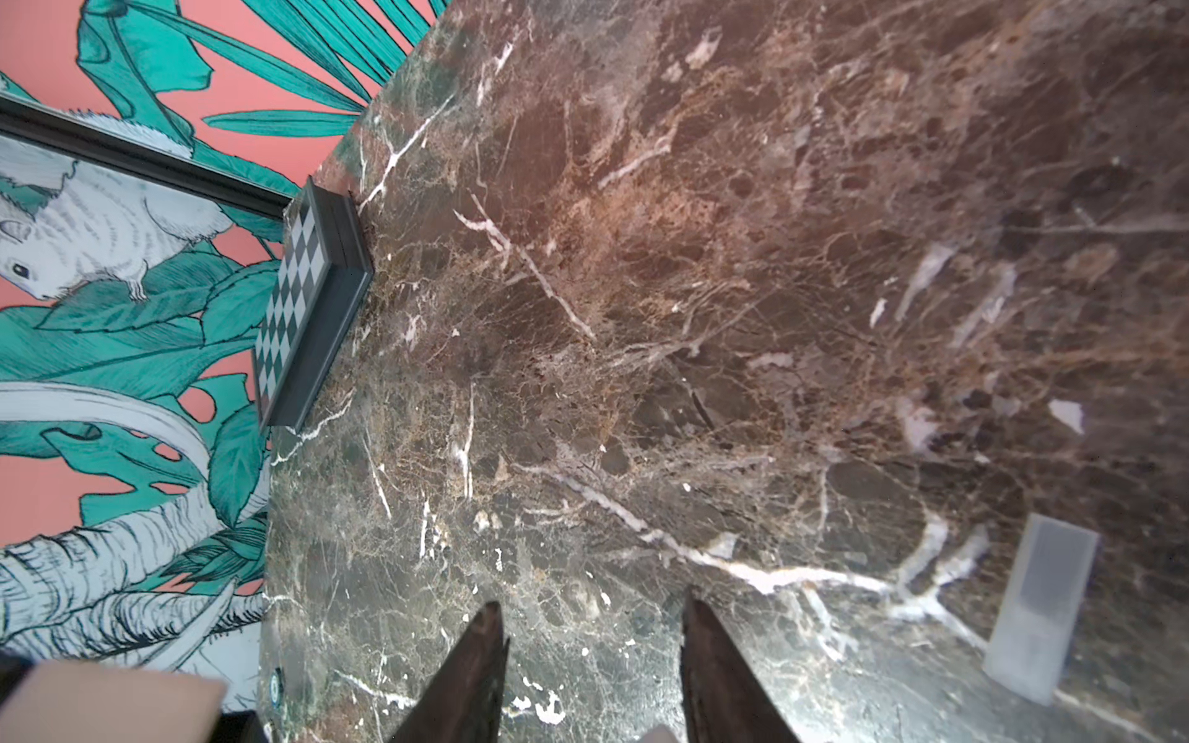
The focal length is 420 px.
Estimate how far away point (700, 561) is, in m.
0.167
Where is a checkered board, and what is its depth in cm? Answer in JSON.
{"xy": [324, 274], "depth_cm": 37.4}
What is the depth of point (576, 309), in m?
0.221
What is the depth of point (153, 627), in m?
0.517
